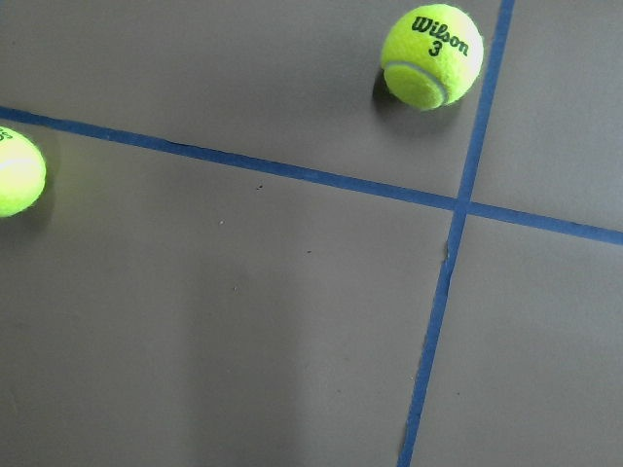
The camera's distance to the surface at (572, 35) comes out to 34 cm.
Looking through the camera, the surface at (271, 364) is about 36 cm away.
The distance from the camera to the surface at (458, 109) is 35 cm.
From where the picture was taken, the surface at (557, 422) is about 36 cm away.
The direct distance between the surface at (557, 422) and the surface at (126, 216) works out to 38 cm.
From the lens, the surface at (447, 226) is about 35 cm away.
